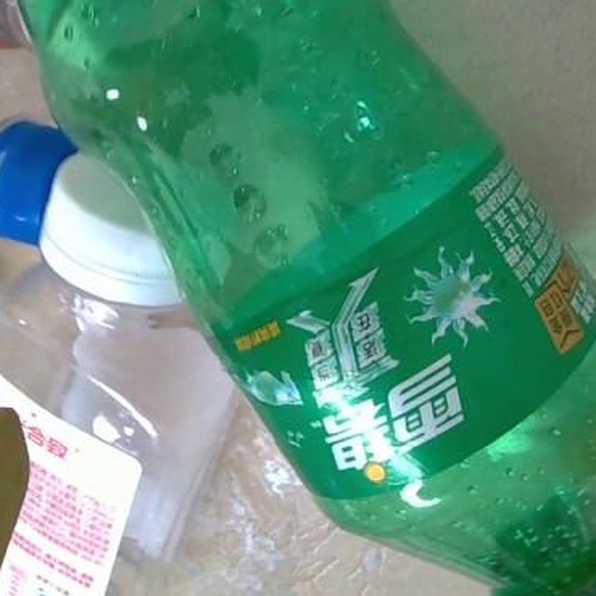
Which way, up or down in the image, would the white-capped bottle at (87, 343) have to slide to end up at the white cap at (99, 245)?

up

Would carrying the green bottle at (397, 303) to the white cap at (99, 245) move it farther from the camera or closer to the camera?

farther

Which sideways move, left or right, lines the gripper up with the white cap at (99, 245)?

left

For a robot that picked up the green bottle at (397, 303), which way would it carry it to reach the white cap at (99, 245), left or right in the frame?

left

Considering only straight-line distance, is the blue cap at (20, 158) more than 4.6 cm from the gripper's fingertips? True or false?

true

